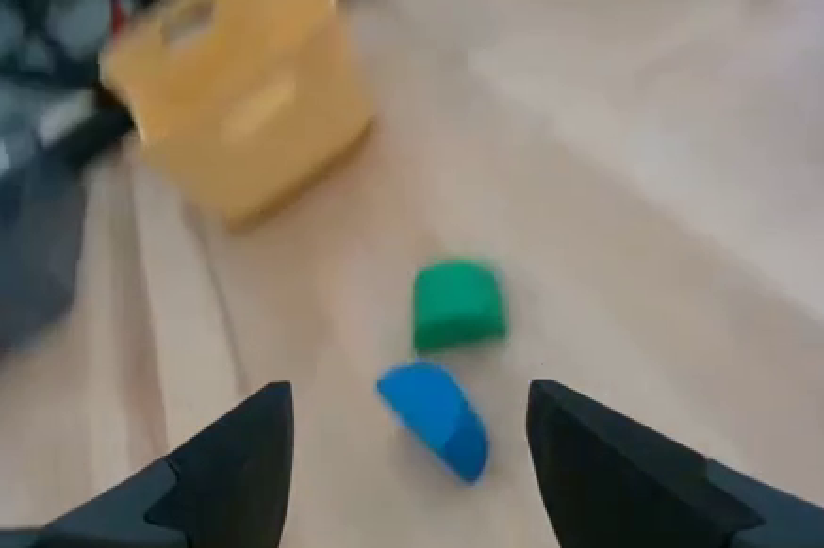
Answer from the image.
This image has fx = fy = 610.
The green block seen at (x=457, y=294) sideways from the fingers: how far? 3 centimeters to the right.
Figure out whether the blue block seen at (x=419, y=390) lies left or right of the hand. Right, judging by the image.
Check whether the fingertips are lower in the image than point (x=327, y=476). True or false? False.
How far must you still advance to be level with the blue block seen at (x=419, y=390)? Roughly 8 centimeters.
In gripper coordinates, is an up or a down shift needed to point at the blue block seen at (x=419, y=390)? Move down.
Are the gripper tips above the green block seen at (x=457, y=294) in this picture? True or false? False.
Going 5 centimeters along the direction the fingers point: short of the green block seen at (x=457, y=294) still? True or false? true
